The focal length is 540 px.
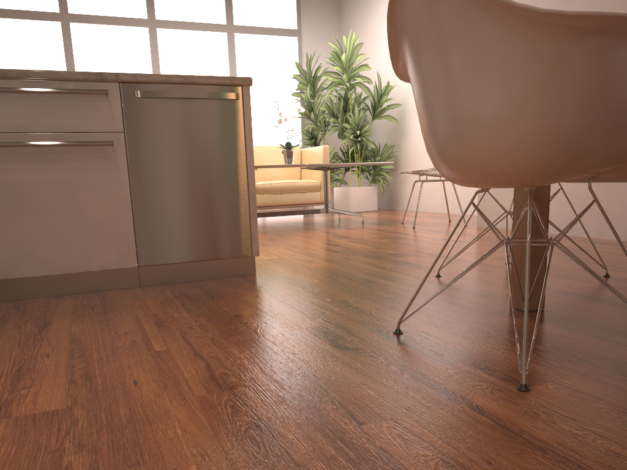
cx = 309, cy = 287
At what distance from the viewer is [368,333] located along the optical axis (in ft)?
5.13

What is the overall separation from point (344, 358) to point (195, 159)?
1.39 m

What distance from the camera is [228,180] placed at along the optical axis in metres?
2.45

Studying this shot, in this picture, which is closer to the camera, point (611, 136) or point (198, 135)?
point (611, 136)

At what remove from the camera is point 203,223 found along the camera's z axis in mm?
2441

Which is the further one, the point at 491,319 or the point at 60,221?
the point at 60,221

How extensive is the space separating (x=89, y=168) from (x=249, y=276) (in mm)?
830

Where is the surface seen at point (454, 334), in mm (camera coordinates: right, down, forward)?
(410, 133, 1526)

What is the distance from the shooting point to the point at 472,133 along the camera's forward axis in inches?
46.1

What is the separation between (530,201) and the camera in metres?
1.23

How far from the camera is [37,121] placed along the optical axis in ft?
6.99

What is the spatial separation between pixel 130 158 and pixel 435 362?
1.61 m

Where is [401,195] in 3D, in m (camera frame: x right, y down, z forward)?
(1.16, -1.16, 6.79)

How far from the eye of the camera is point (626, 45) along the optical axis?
3.39 feet

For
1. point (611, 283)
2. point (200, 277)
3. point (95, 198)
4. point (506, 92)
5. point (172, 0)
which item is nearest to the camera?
point (506, 92)

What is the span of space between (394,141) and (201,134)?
15.9 feet

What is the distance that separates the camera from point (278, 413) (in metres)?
1.06

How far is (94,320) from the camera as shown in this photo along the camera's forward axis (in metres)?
1.83

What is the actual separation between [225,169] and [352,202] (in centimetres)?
429

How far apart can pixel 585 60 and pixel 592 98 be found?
76 millimetres

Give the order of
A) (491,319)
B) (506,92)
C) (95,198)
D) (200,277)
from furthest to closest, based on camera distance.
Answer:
(200,277), (95,198), (491,319), (506,92)

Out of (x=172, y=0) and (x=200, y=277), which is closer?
(x=200, y=277)

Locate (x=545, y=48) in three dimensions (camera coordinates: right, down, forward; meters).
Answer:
(0.45, -0.45, 1.03)
